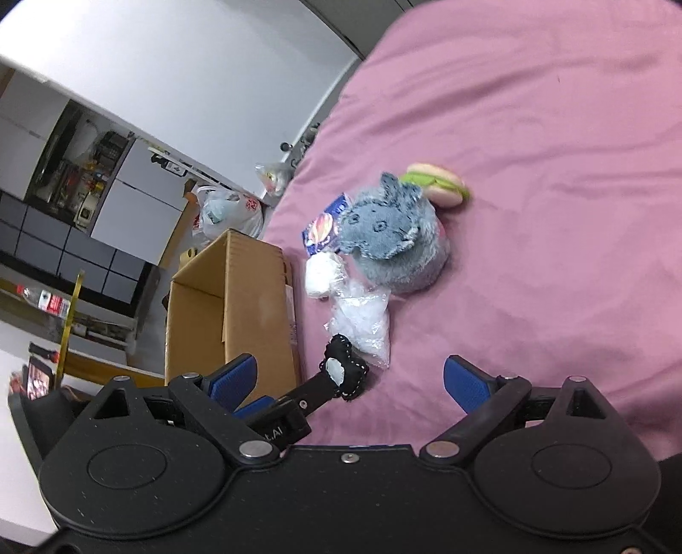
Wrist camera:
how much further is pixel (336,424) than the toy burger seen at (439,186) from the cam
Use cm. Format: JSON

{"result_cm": 4.1}

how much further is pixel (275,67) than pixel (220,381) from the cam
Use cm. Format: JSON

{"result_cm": 102.2}

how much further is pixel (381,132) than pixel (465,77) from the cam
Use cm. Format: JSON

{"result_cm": 6.5}

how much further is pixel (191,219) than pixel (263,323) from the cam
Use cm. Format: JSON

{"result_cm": 181.9}

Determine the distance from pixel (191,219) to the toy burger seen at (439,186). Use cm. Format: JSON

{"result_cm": 230.2}

